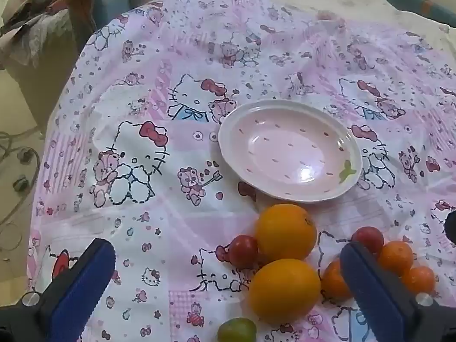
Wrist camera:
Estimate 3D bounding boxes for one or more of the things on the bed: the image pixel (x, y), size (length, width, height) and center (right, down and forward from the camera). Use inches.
large orange fruit: [283, 291]; [2.1, 2.0, 1.3]; [1.8, 4.1, 8.0] in

